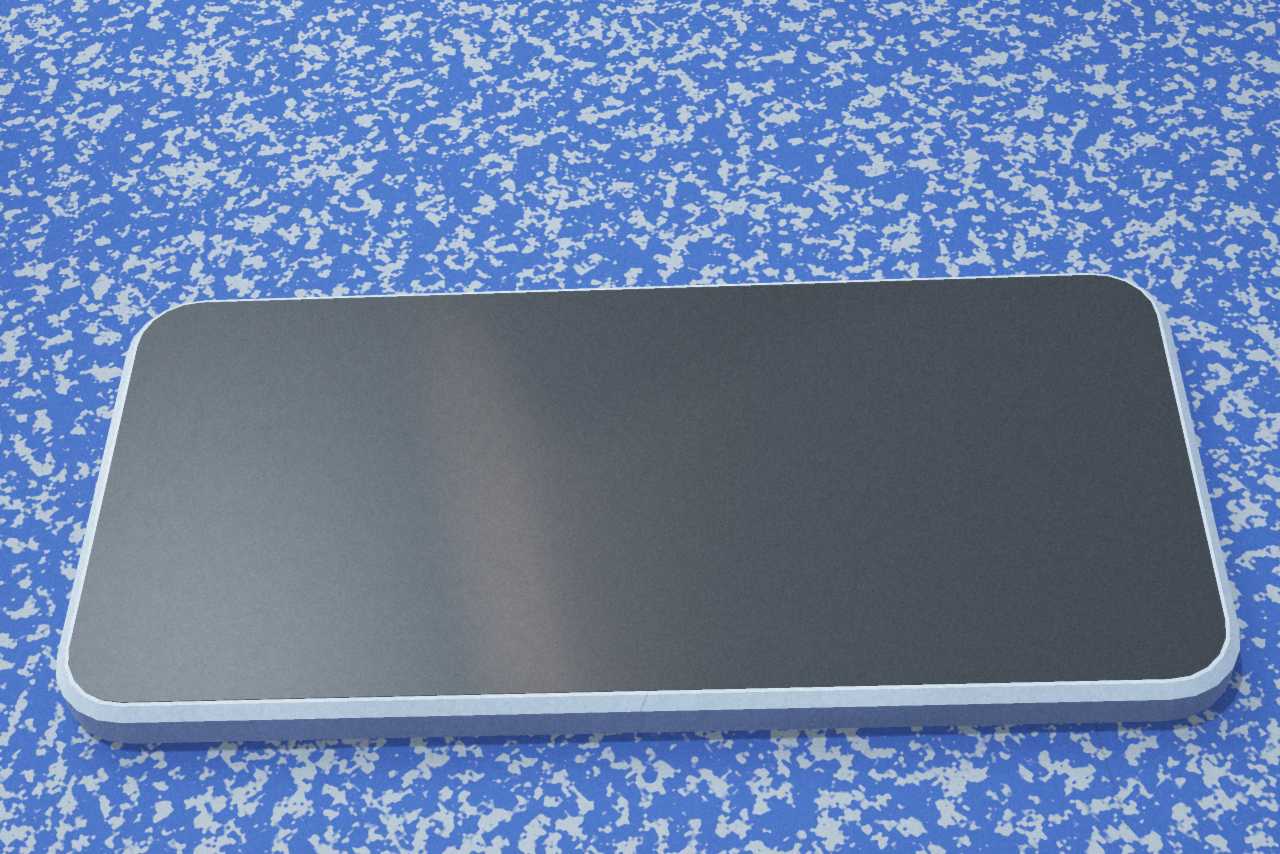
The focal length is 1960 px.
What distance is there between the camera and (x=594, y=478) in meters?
0.263

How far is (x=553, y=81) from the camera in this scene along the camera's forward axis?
0.328m

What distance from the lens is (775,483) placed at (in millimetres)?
261

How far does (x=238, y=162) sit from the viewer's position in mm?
319

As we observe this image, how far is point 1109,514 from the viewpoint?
0.837 ft

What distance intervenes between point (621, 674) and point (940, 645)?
0.131 feet

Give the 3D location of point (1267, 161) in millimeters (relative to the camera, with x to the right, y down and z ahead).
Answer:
(98, -42, 308)

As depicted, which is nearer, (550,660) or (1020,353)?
(550,660)

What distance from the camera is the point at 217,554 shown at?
25.8 centimetres

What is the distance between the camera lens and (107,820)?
24.3 cm

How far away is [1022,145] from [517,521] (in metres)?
0.110

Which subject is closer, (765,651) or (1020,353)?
(765,651)

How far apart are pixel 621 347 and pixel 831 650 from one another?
5.8 cm

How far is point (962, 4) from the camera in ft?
1.102

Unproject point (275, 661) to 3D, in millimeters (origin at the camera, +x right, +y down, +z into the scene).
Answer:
(-46, 30, 247)

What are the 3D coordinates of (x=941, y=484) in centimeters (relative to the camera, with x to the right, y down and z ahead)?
(4.0, 0.8, 26.0)

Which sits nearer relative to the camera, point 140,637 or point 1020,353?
point 140,637

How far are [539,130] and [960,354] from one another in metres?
0.086

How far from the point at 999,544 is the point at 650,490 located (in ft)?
0.152

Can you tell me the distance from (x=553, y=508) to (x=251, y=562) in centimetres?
4.0

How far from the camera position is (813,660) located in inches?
9.57
